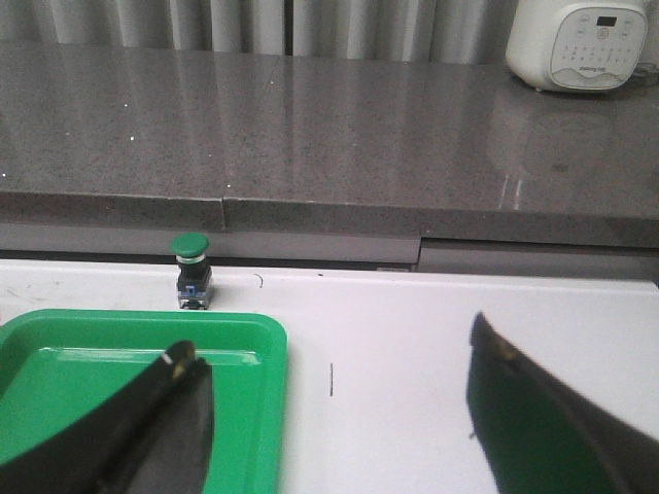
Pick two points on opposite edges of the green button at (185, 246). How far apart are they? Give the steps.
Physical span ≈ 3.6 cm
Endpoints: (172, 250), (208, 241)
Span in the image = √((208 − 172)² + (250 − 241)²) = 37 px
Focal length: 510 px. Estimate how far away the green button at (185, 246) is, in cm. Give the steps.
Distance from the camera = focal length × physical span ÷ span in the image = 510 × 3.6 ÷ 37 = 49.6 cm
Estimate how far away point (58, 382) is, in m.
0.449
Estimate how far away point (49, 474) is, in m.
0.066
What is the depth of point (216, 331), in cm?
48.1
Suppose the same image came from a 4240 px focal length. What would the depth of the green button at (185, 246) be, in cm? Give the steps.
Distance from the camera = focal length × physical span ÷ span in the image = 4240 × 3.6 ÷ 37 = 412.5 cm
